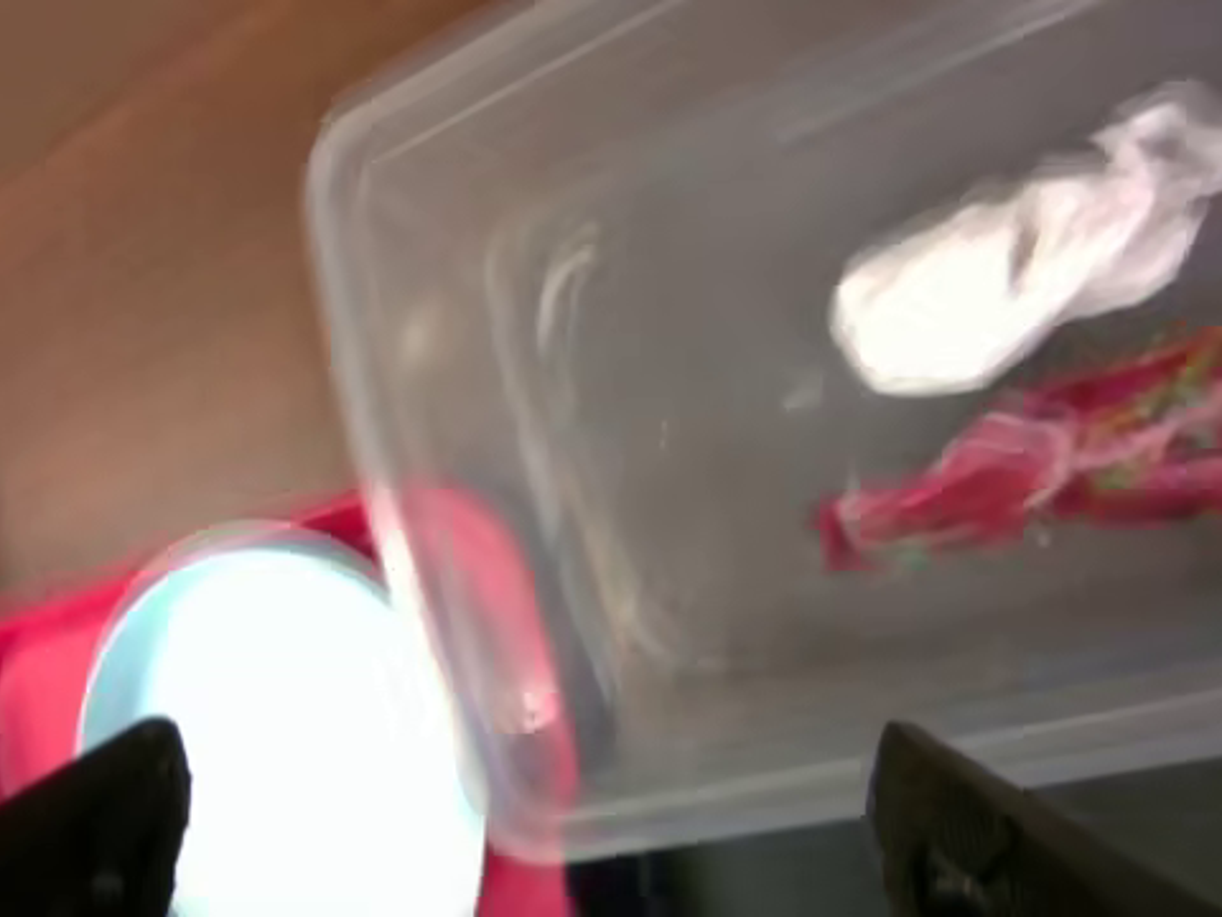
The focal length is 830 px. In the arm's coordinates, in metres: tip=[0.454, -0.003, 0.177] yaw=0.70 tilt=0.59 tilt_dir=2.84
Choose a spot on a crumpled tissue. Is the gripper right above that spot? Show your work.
Crumpled tissue: pixel (1032, 243)
Going straight down, the gripper lands at: (723, 598)
Offset right in the image ≈ 0.081 m
Offset up in the image ≈ 0.093 m
Image right, in the arm's axes = (cos(yaw), sin(yaw)) = (cos(0.70), sin(0.70)) = (0.765, 0.644)
Image up, in the arm's axes = (-sin(yaw), cos(yaw)) = (-0.644, 0.765)
Move = offset right × image right + offset up × image up = 0.081 × (0.765, 0.644) + 0.093 × (-0.644, 0.765) = (0.002, 0.123) m
New position = tip + move = (0.454, -0.003) + (0.002, 0.123) = (0.456, 0.120) m
Distance to move = √(0.002² + 0.123²) = 0.123 m
Lined up (within 0.02 m)? 0.123 ≥ 0.02, so no
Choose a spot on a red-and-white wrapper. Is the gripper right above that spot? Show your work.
Red-and-white wrapper: pixel (1098, 447)
Going straight down, the gripper lands at: (723, 598)
Offset right in the image ≈ 0.100 m
Offset up in the image ≈ 0.046 m
Image right, in the arm's axes = (cos(yaw), sin(yaw)) = (cos(0.70), sin(0.70)) = (0.765, 0.644)
Image up, in the arm's axes = (-sin(yaw), cos(yaw)) = (-0.644, 0.765)
Move = offset right × image right + offset up × image up = 0.100 × (0.765, 0.644) + 0.046 × (-0.644, 0.765) = (0.047, 0.100) m
New position = tip + move = (0.454, -0.003) + (0.047, 0.100) = (0.501, 0.097) m
Distance to move = √(0.047² + 0.100²) = 0.110 m
Lined up (within 0.02 m)? 0.110 ≥ 0.02, so no
